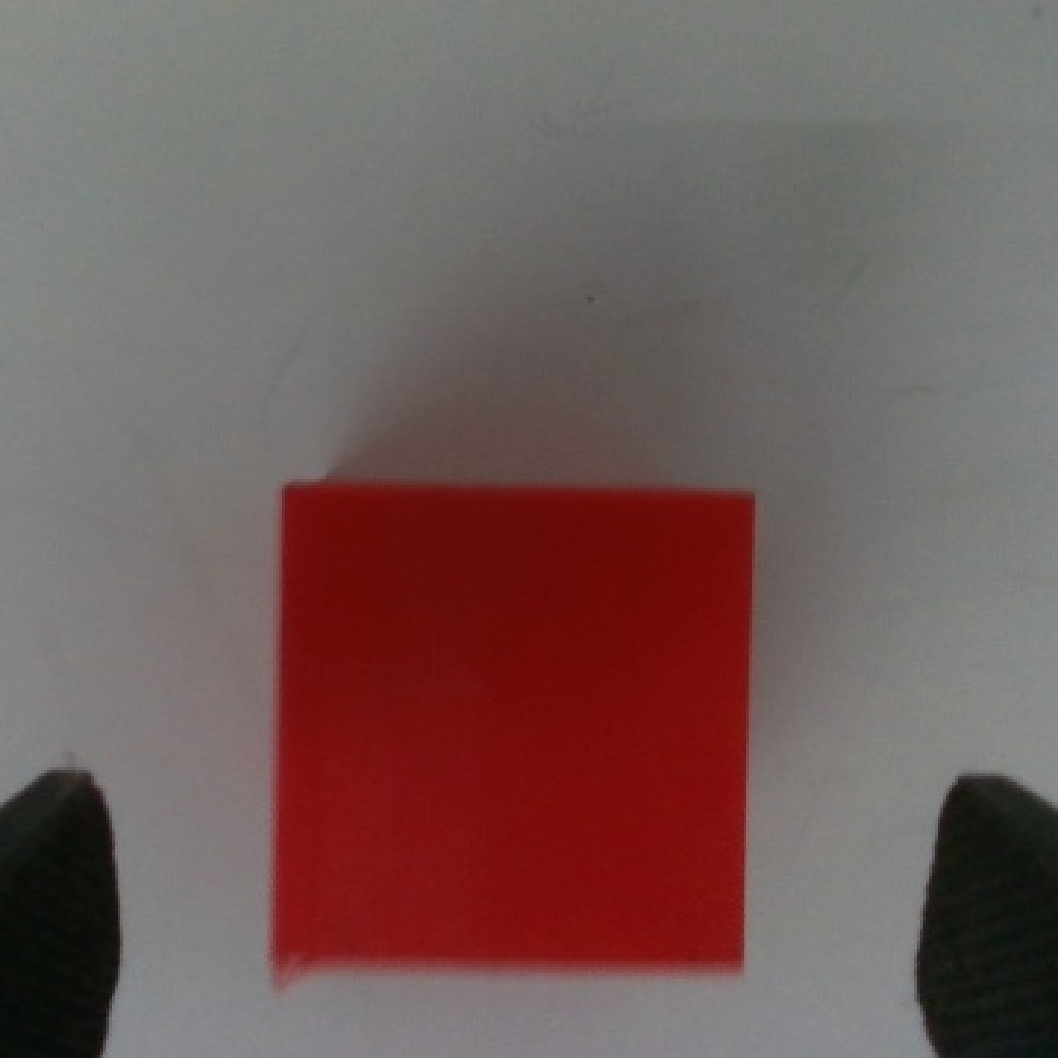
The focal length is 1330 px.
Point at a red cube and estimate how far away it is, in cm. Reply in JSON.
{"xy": [515, 730], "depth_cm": 14.4}
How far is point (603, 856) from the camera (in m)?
0.146
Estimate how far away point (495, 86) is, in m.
0.177
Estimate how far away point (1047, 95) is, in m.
0.179
